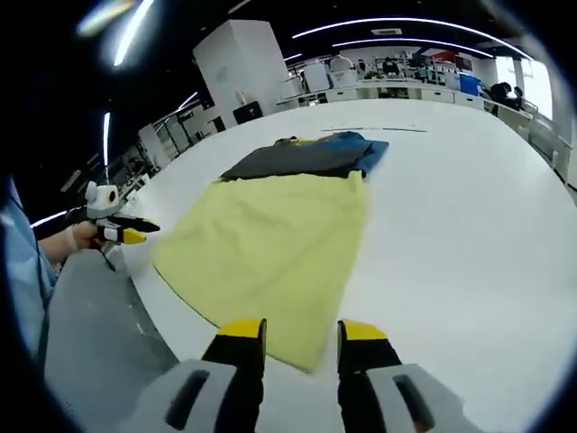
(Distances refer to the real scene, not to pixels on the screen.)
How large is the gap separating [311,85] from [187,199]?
2270 millimetres

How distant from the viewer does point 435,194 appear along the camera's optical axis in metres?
0.189

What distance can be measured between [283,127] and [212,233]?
56.8 cm

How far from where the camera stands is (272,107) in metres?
2.330

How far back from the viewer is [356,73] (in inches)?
66.65

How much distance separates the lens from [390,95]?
3.099m

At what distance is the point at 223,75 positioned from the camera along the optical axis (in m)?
2.006

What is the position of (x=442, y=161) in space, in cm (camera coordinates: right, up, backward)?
(23.5, 11.3, -23.1)

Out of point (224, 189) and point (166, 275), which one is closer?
point (166, 275)

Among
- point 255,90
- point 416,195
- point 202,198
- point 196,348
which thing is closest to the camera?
point 196,348

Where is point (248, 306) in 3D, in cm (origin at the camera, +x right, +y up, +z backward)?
(-4.5, -6.8, -15.9)

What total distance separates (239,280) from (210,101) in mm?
3531

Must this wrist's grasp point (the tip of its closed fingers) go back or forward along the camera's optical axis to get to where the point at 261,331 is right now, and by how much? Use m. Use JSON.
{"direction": "back", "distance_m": 0.039}

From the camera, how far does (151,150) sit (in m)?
3.972

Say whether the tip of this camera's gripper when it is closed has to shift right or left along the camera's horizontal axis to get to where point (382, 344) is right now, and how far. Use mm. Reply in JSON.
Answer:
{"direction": "right", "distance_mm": 28}

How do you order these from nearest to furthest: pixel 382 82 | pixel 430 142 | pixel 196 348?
pixel 196 348
pixel 430 142
pixel 382 82

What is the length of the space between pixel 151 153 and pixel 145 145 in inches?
13.16

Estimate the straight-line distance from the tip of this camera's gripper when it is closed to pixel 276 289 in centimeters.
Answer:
4.7

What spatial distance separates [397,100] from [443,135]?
571 mm

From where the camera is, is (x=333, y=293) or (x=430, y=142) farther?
(x=430, y=142)

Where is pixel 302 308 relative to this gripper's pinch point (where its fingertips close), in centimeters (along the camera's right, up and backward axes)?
(-0.8, -0.7, -1.5)

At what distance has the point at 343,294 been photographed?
0.144 meters

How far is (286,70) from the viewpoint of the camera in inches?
90.91

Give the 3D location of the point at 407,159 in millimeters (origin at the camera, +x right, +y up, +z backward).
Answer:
(179, 119, -262)

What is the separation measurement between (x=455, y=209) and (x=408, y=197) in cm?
6.2

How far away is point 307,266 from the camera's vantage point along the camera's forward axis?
171mm
